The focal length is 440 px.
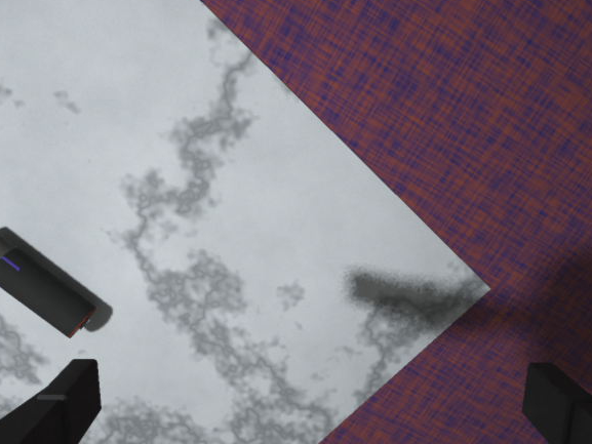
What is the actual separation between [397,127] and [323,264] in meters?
0.084

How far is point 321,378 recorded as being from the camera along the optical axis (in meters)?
0.264

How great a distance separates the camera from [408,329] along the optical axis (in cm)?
25.9

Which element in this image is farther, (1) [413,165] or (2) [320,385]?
(2) [320,385]

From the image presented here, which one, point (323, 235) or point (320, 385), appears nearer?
point (323, 235)

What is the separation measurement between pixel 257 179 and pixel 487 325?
0.525 feet

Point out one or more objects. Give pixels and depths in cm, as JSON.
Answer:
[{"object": "battery", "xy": [28, 281], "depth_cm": 22.6}]

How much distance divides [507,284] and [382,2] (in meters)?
0.169

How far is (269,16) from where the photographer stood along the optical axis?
22.1 centimetres

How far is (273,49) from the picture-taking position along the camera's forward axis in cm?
22.4

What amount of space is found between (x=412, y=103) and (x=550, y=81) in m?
0.071

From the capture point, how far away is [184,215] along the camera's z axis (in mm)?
240

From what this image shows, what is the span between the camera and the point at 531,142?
0.238m

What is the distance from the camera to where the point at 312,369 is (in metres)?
0.263

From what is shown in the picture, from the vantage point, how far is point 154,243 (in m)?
0.243

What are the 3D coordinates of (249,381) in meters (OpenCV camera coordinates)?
(-0.028, 0.097, 0.264)

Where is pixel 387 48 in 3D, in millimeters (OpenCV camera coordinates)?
(46, -88, 226)
